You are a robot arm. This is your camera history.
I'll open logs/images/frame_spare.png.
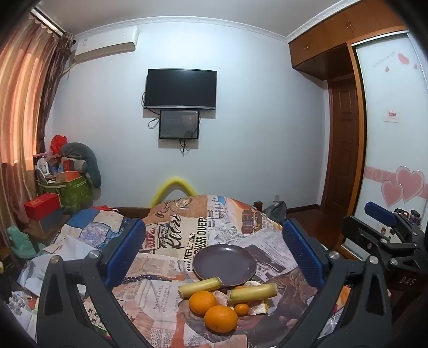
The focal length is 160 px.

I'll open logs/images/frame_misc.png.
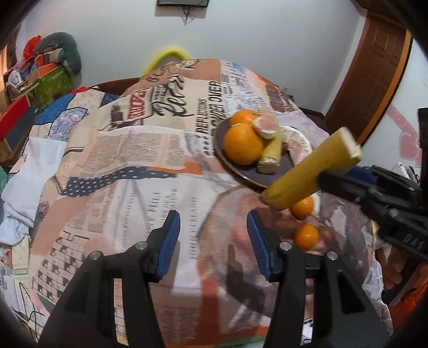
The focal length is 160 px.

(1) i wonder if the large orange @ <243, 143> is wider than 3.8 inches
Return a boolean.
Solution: False
